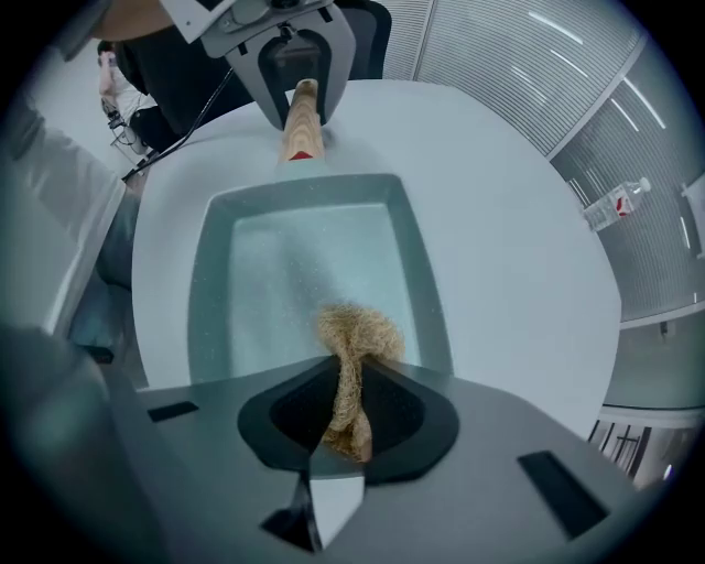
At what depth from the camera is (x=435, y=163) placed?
6.73 inches

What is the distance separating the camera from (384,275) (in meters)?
0.127

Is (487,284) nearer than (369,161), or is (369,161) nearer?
(487,284)

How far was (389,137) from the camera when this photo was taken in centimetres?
17.9

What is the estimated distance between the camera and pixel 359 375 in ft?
0.325

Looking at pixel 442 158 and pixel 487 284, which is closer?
pixel 487 284

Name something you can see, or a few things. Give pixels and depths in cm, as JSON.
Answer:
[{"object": "pan", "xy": [281, 275], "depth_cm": 12.0}]

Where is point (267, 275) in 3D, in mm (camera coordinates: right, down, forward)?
(-67, -2, 119)

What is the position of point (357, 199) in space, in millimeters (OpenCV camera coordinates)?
(3, -66, 133)

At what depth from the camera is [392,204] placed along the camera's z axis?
131 mm

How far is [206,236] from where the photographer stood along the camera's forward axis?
0.098 meters

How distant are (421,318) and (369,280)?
0.047m

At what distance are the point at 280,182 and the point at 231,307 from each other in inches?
4.06

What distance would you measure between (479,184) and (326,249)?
0.211 metres

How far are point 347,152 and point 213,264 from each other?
178 mm

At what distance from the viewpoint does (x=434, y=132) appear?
0.634ft

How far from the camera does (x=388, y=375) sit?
0.248ft

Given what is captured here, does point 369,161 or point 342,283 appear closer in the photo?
point 342,283
